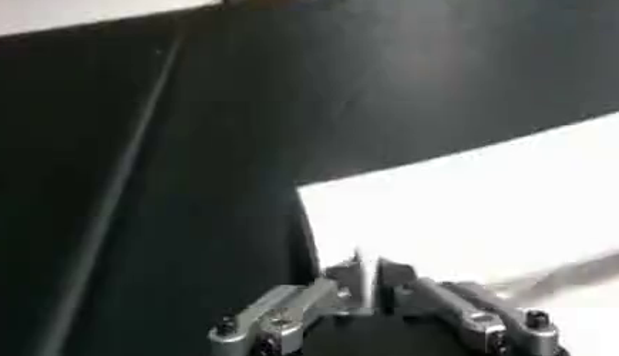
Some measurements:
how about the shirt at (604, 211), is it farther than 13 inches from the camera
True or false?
False
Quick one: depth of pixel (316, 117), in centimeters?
38.5 centimeters
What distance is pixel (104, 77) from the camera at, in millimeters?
493 millimeters
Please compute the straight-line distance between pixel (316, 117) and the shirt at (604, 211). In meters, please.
0.225 meters
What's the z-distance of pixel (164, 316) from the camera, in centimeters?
26.4 centimeters
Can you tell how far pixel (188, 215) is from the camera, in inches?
12.6 inches
